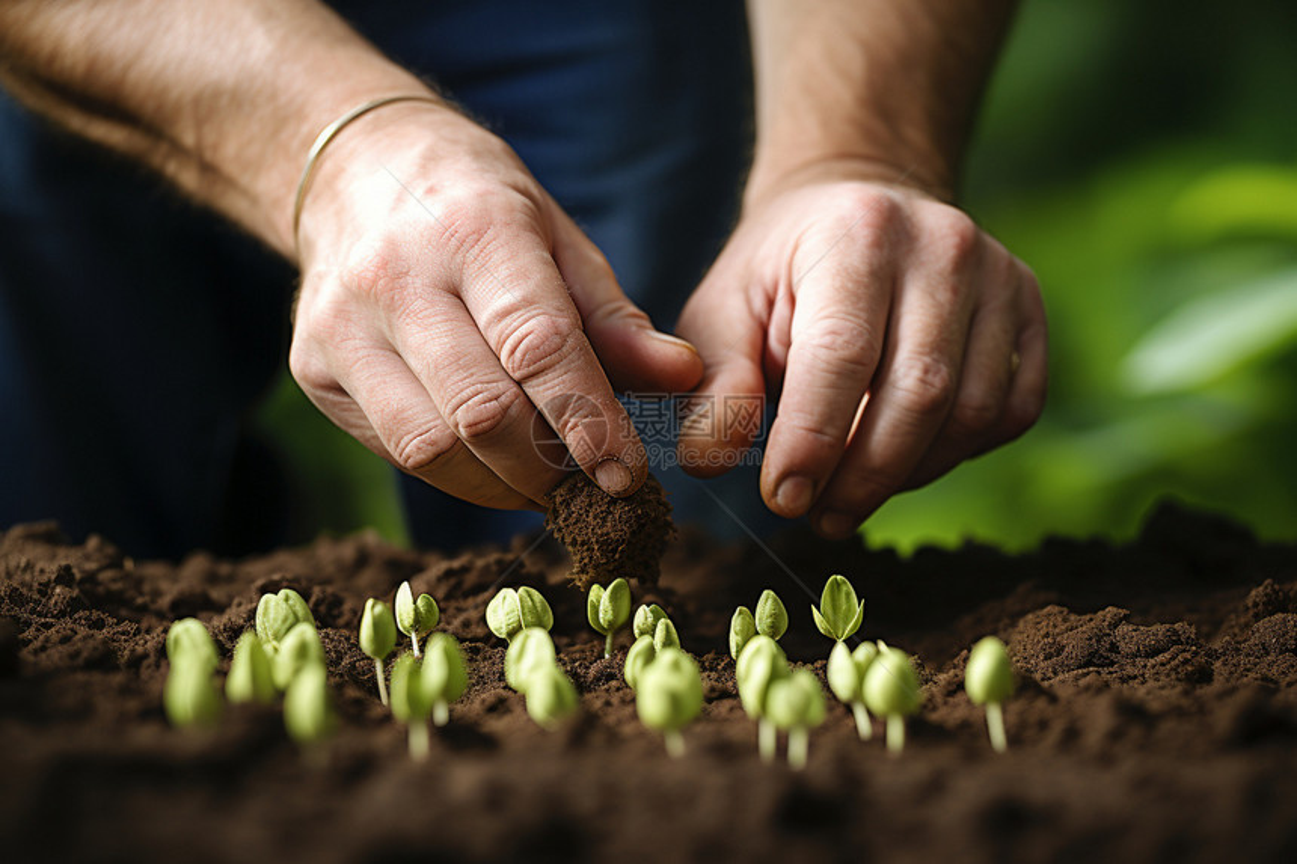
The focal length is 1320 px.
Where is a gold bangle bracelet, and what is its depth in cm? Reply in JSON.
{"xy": [334, 133], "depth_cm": 49.9}
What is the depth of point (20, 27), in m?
0.590
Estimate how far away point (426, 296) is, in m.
0.445
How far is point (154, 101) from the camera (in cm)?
57.3
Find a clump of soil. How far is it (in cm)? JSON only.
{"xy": [611, 530], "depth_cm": 45.3}
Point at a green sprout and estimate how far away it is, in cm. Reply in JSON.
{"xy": [757, 686], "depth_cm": 35.0}
